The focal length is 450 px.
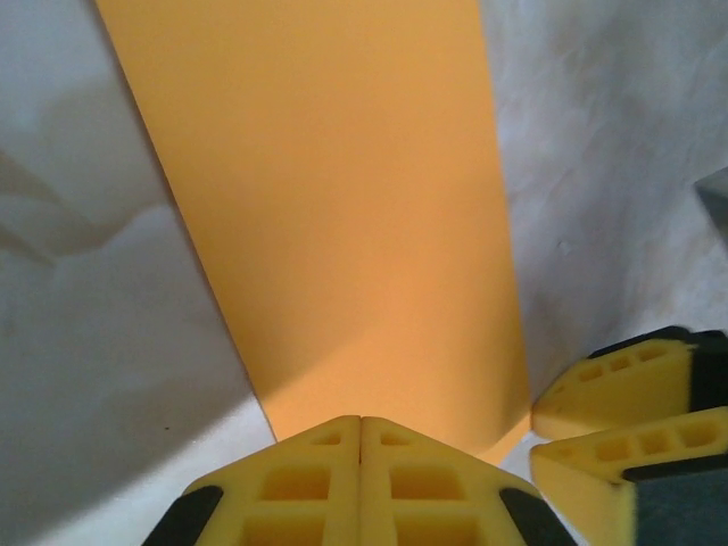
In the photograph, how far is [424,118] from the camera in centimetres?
12.0

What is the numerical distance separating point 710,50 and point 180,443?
29.3 centimetres

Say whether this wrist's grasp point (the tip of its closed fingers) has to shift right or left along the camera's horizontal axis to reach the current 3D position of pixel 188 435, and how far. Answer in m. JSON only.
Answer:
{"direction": "left", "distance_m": 0.037}

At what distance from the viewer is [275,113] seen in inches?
3.75

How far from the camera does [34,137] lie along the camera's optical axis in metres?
0.072

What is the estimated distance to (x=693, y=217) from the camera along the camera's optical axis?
0.831ft

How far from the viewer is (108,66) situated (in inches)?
2.99

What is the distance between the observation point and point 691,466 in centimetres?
11.8

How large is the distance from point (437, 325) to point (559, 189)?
74 millimetres

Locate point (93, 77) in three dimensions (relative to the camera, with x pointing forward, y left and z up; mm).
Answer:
(75, 44, 34)

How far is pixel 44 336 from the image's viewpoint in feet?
0.254

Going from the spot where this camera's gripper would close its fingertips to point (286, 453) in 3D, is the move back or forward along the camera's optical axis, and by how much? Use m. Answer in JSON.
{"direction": "back", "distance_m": 0.018}

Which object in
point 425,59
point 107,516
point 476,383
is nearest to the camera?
point 107,516

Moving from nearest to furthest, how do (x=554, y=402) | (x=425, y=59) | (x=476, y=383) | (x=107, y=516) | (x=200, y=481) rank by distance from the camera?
(x=200, y=481)
(x=107, y=516)
(x=425, y=59)
(x=476, y=383)
(x=554, y=402)

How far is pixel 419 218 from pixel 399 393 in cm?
5.2

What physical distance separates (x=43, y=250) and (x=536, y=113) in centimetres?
14.4

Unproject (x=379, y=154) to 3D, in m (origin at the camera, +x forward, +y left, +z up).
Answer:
(0.114, -0.006, 0.031)

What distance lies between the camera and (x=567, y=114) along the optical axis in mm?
160

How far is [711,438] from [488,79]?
123mm

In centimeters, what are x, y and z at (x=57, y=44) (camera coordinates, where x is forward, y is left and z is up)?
(7.1, 4.8, 3.7)

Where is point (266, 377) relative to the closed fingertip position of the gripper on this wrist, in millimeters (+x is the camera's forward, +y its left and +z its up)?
(12, 22, 11)

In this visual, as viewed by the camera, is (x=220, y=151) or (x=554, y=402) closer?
(x=220, y=151)

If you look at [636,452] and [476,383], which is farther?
[476,383]

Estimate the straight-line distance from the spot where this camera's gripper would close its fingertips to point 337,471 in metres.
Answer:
0.025

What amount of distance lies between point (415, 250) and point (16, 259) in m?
0.091

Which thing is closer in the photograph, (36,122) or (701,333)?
(36,122)

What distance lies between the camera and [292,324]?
10.7 centimetres
